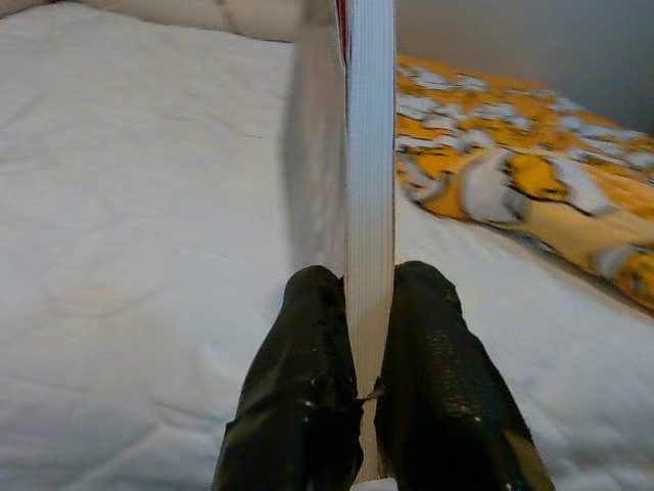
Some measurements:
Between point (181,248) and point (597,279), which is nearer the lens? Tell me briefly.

Point (181,248) sits closer.

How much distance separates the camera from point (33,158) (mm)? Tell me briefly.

The camera is 463 millimetres from point (33,158).

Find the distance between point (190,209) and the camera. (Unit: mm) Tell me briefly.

That's 449 millimetres.

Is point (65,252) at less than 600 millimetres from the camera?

Yes.

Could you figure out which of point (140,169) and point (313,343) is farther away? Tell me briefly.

Point (140,169) is farther.

